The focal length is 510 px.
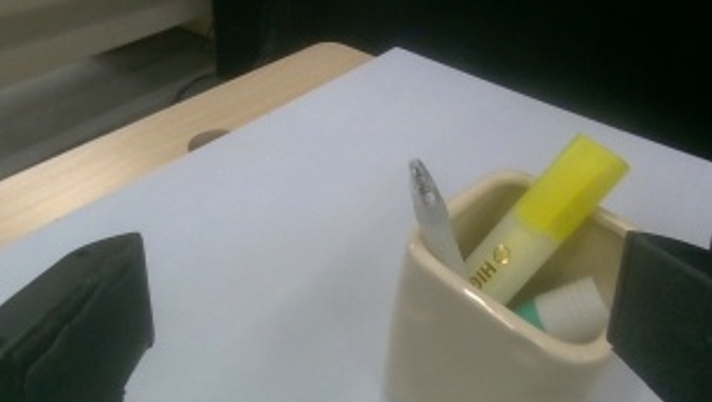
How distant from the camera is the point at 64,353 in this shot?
64mm

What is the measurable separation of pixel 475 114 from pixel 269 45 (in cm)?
114.4

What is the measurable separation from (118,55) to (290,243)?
190.5cm

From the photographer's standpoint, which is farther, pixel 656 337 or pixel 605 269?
pixel 605 269

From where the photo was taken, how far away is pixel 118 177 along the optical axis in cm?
41.0

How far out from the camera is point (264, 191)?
1.233 feet

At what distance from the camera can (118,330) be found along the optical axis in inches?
3.06

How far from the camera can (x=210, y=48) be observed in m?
2.03

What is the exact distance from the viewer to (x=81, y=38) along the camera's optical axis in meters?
1.40

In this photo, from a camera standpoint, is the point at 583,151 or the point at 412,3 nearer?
the point at 583,151

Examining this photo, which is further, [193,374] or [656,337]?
[193,374]

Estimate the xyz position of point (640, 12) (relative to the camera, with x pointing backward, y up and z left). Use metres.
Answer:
(-0.721, 0.255, -0.385)

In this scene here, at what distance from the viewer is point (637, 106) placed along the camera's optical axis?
770 mm

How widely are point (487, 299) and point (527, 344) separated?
1.9 cm

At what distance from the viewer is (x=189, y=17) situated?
165.6 centimetres

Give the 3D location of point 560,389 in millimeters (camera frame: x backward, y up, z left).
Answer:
(-169, -62, -67)

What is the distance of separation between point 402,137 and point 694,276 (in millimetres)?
372

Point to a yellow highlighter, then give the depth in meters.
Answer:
(541, 215), 0.207 meters
